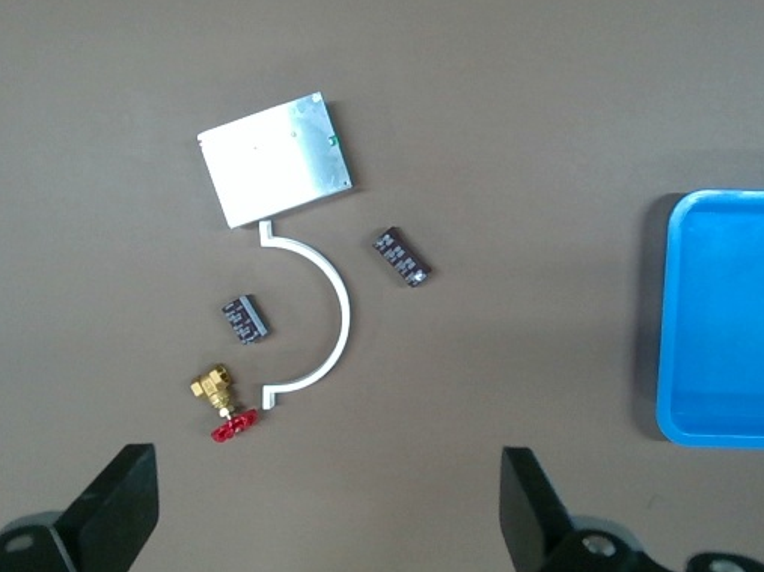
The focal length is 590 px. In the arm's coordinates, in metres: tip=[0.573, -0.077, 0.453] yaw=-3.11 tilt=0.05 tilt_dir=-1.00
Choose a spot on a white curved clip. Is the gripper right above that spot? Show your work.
White curved clip: pixel (267, 240)
Going straight down, the gripper lands at: (367, 296)
Gap right in the picture ~ -0.100 m
Gap up in the picture ~ 0.063 m
Picture right, in the arm's axes = (cos(yaw), sin(yaw)) = (cos(-3.11), sin(-3.11)) = (-1.000, -0.032)
Picture up, in the arm's axes = (-sin(yaw), cos(yaw)) = (0.032, -1.000)
Move = gap right * picture right + gap up * picture up = -0.100 * (-1.000, -0.032) + 0.063 * (0.032, -1.000) = (0.102, -0.060) m
Goal = tip + move = (0.573, -0.077) + (0.102, -0.060) = (0.675, -0.137) m
Length of the move = sqrt(0.102**2 + (-0.060)**2) = 0.118 m
Lined up (within 0.02 m)? 0.118 >= 0.02, so no
